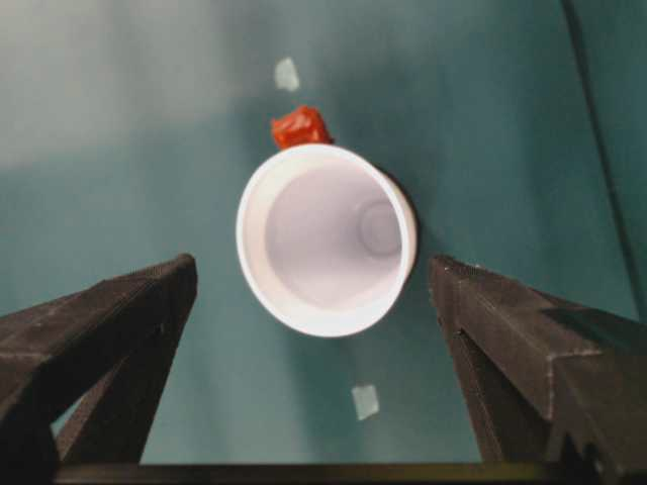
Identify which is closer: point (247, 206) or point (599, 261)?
point (247, 206)

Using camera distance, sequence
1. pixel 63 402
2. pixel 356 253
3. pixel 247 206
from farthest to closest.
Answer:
1. pixel 356 253
2. pixel 247 206
3. pixel 63 402

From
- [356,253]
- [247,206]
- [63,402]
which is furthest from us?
[356,253]

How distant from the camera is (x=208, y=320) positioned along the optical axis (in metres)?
0.36

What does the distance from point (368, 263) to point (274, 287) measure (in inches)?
2.75

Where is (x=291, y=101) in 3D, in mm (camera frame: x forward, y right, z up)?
(351, -25, 95)

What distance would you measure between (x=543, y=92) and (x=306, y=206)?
0.14 meters

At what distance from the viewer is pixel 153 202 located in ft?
1.18

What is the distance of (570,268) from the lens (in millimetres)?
339

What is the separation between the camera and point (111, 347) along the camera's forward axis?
82 mm

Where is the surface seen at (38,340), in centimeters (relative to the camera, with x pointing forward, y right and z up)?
(7.1, -3.4, -0.8)

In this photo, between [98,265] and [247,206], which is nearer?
[247,206]

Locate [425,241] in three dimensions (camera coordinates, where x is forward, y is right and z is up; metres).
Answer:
(0.346, 0.048, 0.017)

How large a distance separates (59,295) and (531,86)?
11.49 inches

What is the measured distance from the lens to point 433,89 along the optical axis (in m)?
0.34

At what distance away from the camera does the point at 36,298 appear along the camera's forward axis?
1.213ft

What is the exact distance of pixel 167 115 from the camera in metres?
0.36

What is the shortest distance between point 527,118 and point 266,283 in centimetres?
17.0

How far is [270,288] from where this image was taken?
0.28 metres

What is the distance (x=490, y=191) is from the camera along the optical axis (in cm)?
34.2

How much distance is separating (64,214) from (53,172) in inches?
1.01

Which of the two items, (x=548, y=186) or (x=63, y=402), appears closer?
(x=63, y=402)

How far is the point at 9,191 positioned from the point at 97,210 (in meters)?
0.06
